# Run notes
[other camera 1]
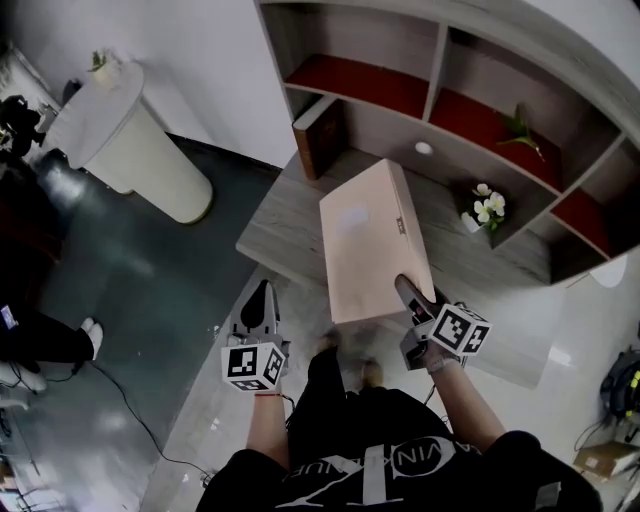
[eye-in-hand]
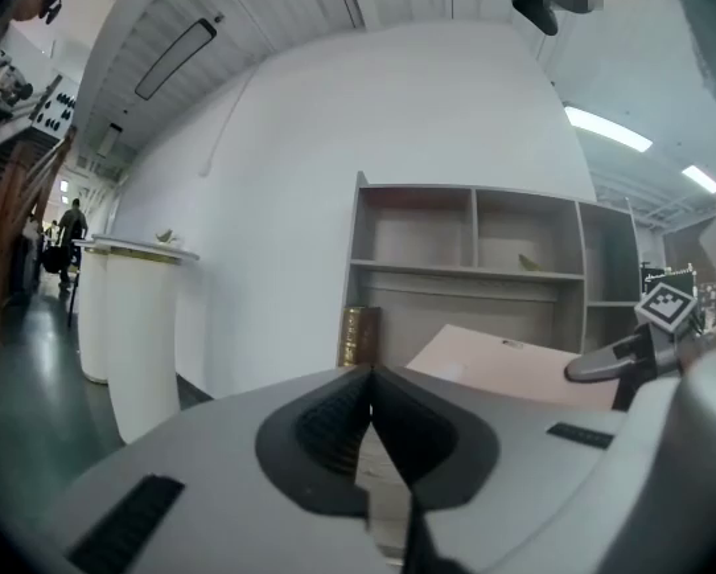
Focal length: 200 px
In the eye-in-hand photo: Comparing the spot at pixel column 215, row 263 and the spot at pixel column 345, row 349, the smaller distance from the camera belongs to the spot at pixel column 345, row 349.
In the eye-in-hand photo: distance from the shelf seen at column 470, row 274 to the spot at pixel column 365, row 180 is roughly 397 millimeters
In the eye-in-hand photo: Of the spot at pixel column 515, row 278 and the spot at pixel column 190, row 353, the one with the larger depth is the spot at pixel column 190, row 353.
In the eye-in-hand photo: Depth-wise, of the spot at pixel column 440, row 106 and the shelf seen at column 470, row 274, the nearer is the shelf seen at column 470, row 274.
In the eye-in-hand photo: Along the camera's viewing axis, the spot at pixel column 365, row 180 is 541 millimeters out.
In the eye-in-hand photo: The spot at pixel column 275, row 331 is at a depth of 721 millimeters.
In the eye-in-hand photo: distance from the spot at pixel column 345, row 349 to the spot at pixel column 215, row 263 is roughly 803 millimeters
